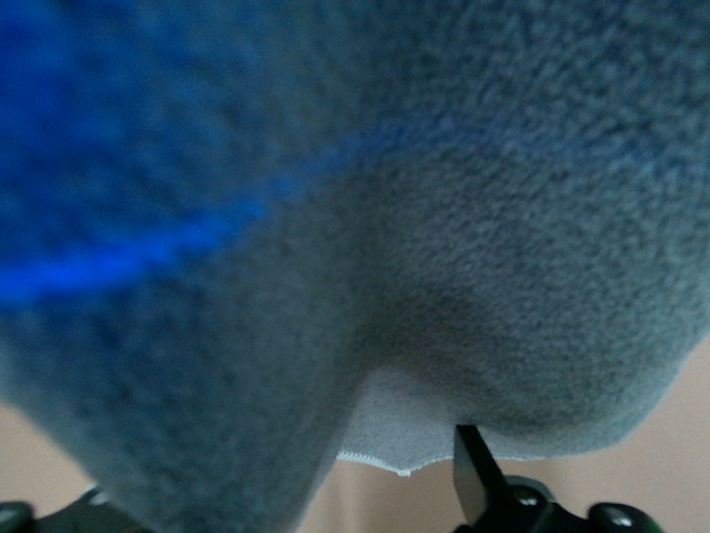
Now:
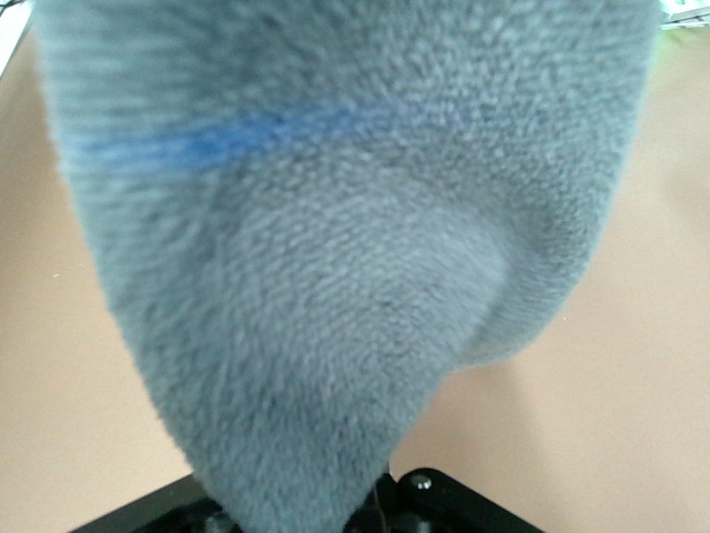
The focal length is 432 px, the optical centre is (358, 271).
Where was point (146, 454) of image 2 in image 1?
out of view
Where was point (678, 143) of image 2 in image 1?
out of view
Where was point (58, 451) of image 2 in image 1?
out of view
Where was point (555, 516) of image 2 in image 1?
out of view
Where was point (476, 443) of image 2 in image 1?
out of view
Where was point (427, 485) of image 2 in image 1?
on the gripper
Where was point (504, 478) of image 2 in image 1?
out of view
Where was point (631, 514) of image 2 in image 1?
out of view
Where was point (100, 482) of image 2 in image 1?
out of view
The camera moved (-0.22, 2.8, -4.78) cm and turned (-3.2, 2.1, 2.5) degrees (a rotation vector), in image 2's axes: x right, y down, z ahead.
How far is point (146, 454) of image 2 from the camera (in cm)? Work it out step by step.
Match in image 1: out of view, so can't triangulate
Estimated depth ≈ 33.0 cm
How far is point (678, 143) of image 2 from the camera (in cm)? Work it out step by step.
Match in image 1: out of view, so can't triangulate
Estimated depth ≈ 51.7 cm
